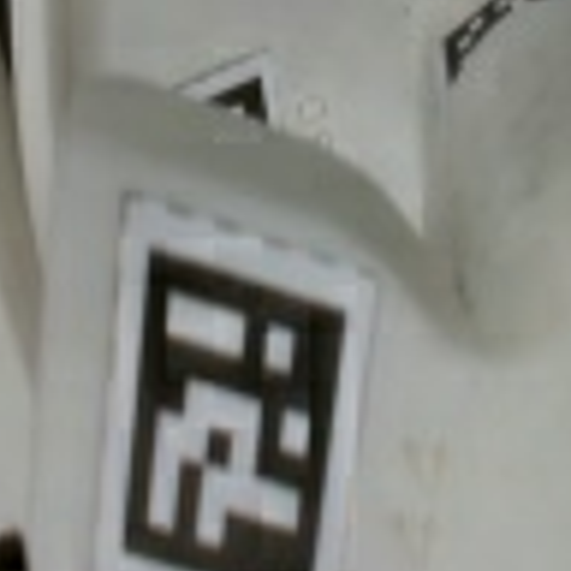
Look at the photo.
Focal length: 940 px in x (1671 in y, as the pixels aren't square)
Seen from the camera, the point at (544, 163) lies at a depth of 105 mm.
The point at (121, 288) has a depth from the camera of 93 mm.
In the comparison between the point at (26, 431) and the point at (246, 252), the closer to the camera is the point at (246, 252).
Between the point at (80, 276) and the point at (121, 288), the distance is 4 mm.
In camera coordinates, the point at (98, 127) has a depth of 90 mm.
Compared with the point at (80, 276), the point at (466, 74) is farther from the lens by 48 mm.
